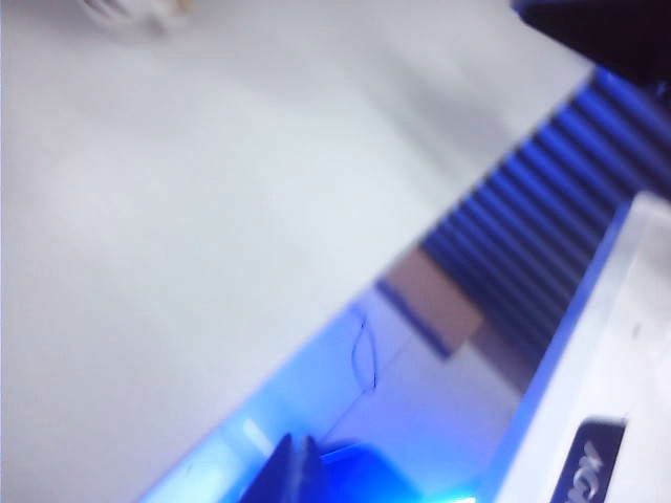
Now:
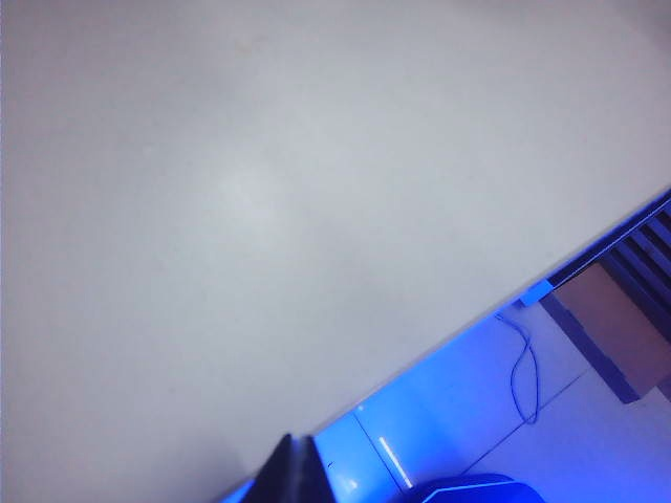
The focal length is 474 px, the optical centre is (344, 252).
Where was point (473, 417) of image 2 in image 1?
[321, 395]
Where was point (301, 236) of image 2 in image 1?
[127, 325]
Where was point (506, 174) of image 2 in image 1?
[299, 242]
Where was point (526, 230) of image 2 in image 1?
[314, 288]
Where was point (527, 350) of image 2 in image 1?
[364, 326]
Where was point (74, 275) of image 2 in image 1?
out of view
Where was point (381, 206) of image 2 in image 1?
[196, 286]
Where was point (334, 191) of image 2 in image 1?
[155, 278]
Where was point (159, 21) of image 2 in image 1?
out of view
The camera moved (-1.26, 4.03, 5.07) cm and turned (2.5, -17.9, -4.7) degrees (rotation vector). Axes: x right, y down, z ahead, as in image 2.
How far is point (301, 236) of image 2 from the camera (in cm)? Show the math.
In image 1: (127, 325)
Lens distortion: small
Without the rotation = (127, 325) rotated by (-2.5, 17.9, 4.7) degrees = (282, 328)
Parallax in y = 328 - 236 = 92 px
Pixels from centre = 328 - 252 = 76 px
Depth = (focal length * move down - pixels from centre * move ahead) / parallax = (474 * 4.03 - 76 * 5.07) / 92 = (1910.22 - 385.32) / 92 = 1524.9 / 92 = 16.6 cm
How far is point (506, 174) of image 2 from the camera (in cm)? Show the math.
In image 1: (299, 242)
Lens distortion: small
Without the rotation = (299, 242) rotated by (-2.5, 17.9, 4.7) degrees = (449, 265)
Parallax in y = 265 - 174 = 91 px
Pixels from centre = 265 - 252 = 13 px
Depth = (focal length * move down - pixels from centre * move ahead) / parallax = (474 * 4.03 - 13 * 5.07) / 91 = (1910.22 - 65.91) / 91 = 1844.31 / 91 = 20.3 cm
